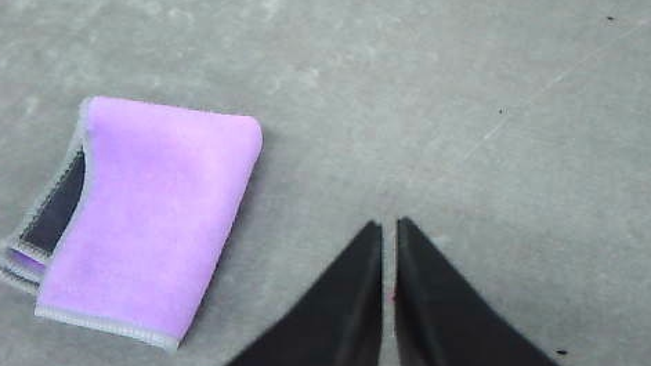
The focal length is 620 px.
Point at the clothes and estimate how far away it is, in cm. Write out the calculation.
Location: (147, 220)
Edges: (72, 323), (159, 105)
Size in the image = sqrt((159 - 72)**2 + (323 - 105)**2) = 235 px
True size ~ 12.4 cm
Distance = focal length * true size / size in the image = 620 * 12.4 / 235 = 32.7 cm
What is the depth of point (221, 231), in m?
0.355
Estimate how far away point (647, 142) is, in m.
0.396
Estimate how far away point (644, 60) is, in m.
0.437
